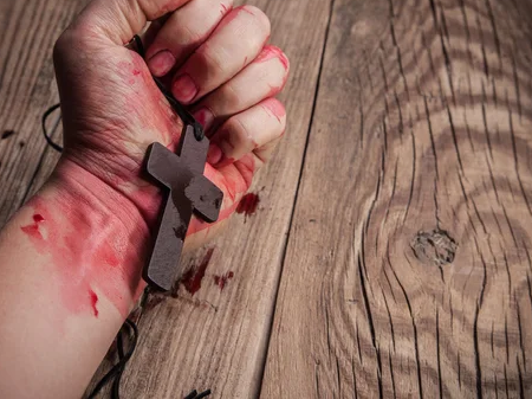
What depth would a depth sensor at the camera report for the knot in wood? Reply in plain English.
Depth: 34.5 centimetres.

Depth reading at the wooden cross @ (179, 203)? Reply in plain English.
The camera is 31.1 centimetres from the wooden cross @ (179, 203).

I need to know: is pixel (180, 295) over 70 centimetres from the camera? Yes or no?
no

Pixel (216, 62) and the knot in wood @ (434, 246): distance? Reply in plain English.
Around 12.7 centimetres, point to point.

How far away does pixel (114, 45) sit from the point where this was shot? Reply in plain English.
Pixel (114, 45) sits about 31.8 centimetres away.

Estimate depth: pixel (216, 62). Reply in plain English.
That's 32.3 centimetres.

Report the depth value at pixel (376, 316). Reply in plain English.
Roughly 32.7 centimetres.

